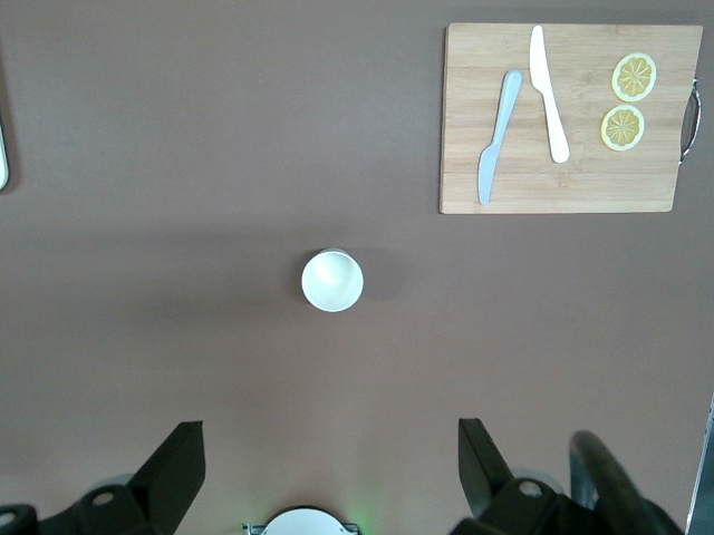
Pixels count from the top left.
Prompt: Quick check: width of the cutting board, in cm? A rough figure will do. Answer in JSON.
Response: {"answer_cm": 33}

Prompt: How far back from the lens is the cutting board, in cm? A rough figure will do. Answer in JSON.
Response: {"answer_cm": 60}

